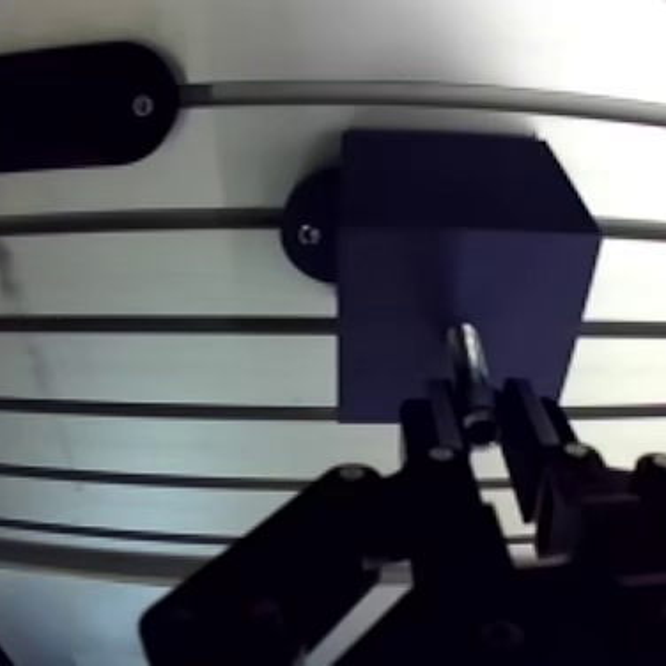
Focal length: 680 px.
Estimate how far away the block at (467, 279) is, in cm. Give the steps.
True span ~ 7.4 cm
Edge pixels: (337, 274), (590, 285)
Span in the image = sqrt((590 - 337)**2 + (285 - 274)**2) = 253 px
Depth = focal length * true span / span in the image = 680 * 7.4 / 253 = 19.9 cm
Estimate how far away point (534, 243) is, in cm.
18.4
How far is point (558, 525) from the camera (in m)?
0.130
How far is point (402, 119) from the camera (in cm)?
23.5
